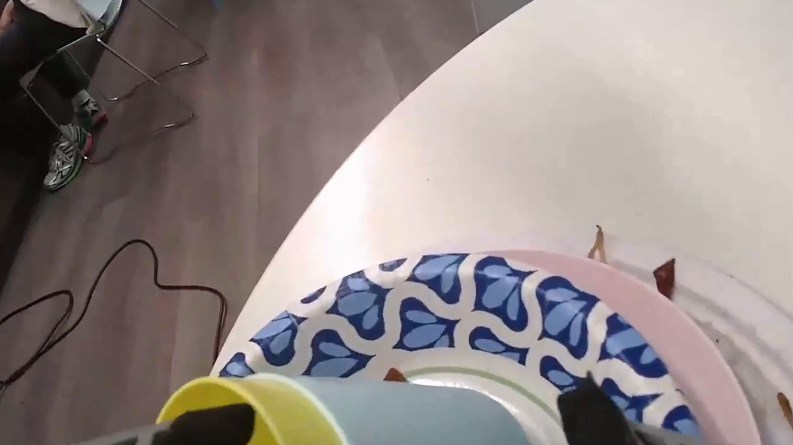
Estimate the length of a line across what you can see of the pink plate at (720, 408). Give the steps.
Actual size ≈ 9.5 cm
Edges: (557, 253), (758, 432)
Size in the image = √((758 - 557)² + (432 - 253)²) = 269 px
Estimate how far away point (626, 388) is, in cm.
17.4
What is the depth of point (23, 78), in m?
2.040
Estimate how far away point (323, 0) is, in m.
2.628
